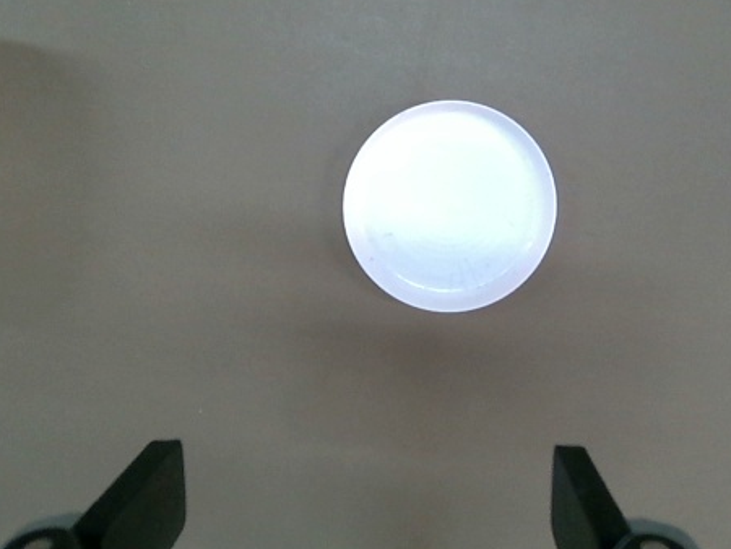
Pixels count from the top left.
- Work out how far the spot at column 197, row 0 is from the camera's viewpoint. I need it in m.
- 0.534m.
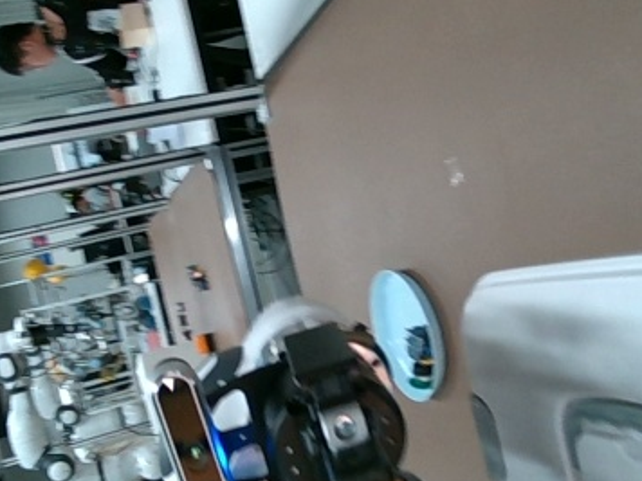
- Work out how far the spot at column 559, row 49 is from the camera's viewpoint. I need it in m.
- 0.580m.
